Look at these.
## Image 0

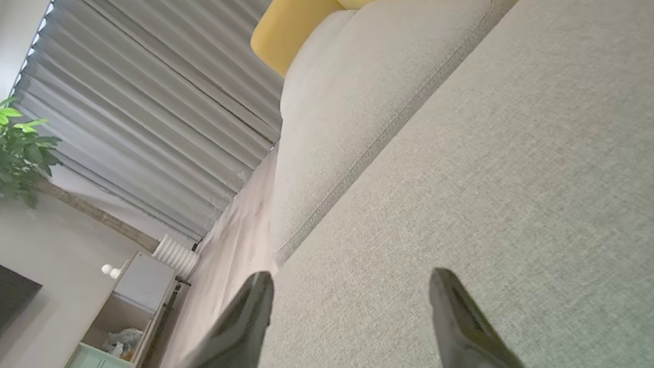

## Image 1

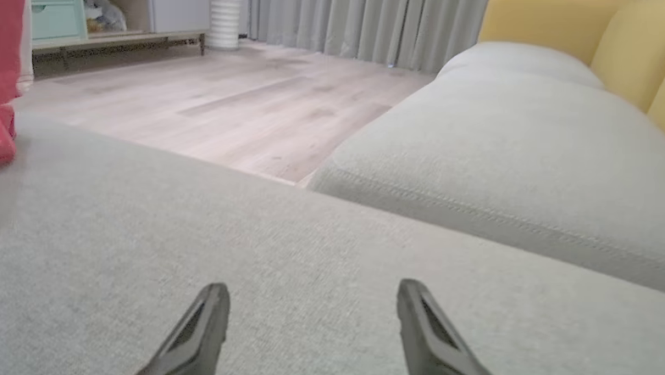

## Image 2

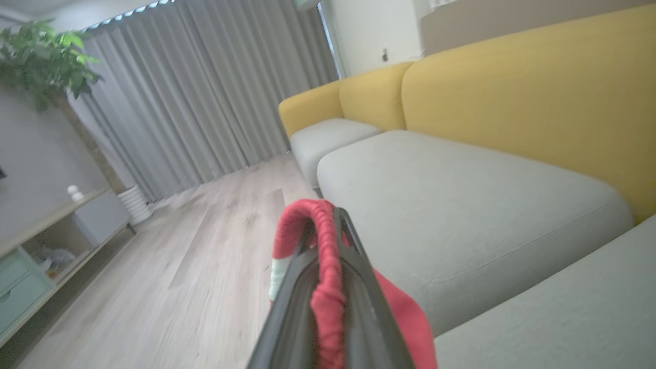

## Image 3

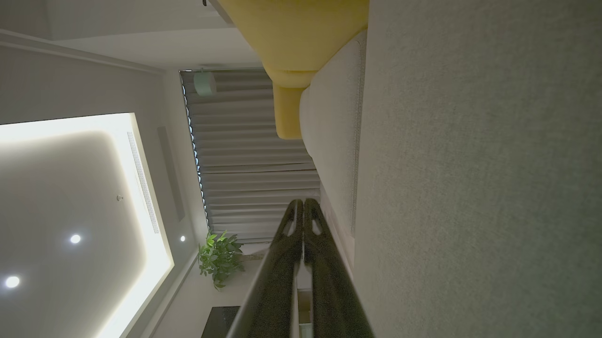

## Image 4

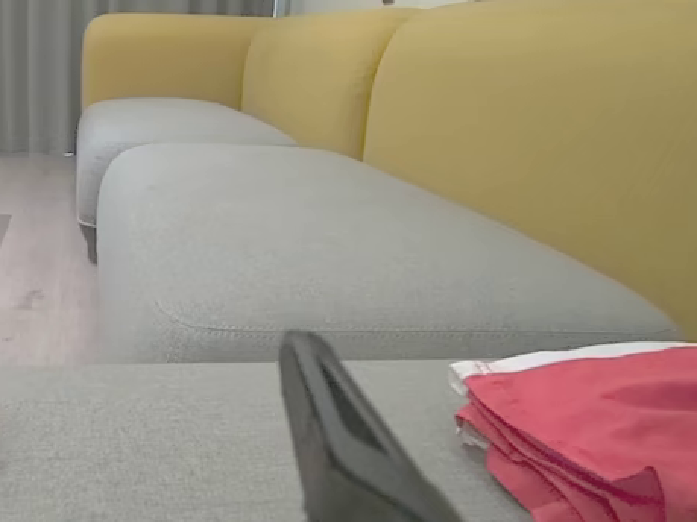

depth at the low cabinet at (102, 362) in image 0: 2.09 metres
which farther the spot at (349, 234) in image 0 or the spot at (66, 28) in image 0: the spot at (66, 28) in image 0
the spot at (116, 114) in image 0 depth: 3.65 metres
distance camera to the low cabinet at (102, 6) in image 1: 2.36 metres
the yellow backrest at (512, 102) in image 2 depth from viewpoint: 0.77 metres
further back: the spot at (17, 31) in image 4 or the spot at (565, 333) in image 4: the spot at (17, 31) in image 4
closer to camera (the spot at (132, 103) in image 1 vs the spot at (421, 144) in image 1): the spot at (421, 144) in image 1
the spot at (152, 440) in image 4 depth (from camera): 0.37 metres
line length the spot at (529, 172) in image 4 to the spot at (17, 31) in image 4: 2.90 metres
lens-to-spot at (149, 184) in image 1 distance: 0.32 metres
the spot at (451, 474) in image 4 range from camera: 0.38 metres
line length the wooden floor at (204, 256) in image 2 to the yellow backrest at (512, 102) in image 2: 1.68 metres
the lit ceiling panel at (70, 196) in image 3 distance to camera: 1.80 metres
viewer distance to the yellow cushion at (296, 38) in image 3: 0.67 metres
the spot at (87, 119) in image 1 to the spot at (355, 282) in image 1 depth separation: 1.33 metres
